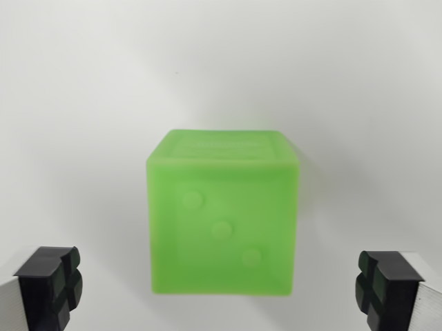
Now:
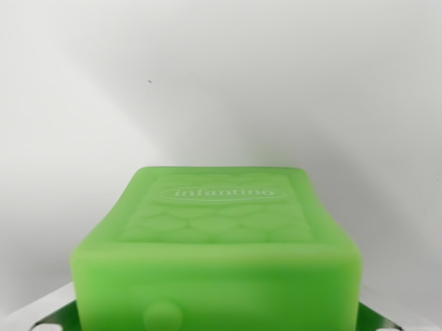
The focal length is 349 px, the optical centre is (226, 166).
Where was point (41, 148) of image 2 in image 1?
[106, 117]
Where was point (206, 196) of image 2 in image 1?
[214, 142]
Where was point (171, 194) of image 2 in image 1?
[193, 141]
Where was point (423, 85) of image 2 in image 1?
[352, 75]
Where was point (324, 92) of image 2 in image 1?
[290, 80]
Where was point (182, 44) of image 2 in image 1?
[199, 49]
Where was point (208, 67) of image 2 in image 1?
[215, 64]
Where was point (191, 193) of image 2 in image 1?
[206, 144]
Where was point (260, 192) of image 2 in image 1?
[247, 141]
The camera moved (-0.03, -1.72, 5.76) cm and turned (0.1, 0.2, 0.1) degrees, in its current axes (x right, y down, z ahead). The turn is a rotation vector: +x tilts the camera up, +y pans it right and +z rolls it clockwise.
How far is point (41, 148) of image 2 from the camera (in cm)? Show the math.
Match in image 1: (106, 117)
Lens distortion: small
Without the rotation = (106, 117) rotated by (-0.1, -0.2, -0.1) degrees = (105, 118)
Disparity in x = 105 - 41 = 64 px
Pixels from centre = 105 - 226 = -121 px
Depth = (focal length × move right - pixels from centre × move ahead) / disparity = (349 × (-0.03) - (-121) × 5.76) / 64 = (-10.47 - (-696.96)) / 64 = 686.49 / 64 = 10.7 cm
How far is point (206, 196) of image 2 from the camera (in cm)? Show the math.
Match in image 1: (214, 142)
Lens distortion: small
Without the rotation = (214, 142) rotated by (-0.1, -0.2, -0.1) degrees = (213, 143)
Disparity in y = 143 - 196 = -53 px
Pixels from centre = 143 - 166 = -23 px
Depth = (focal length × move down - pixels from centre × move ahead) / disparity = (349 × (-1.72) - (-23) × 5.76) / (-53) = (-600.28 - (-132.48)) / (-53) = -467.8 / (-53) = 8.8 cm
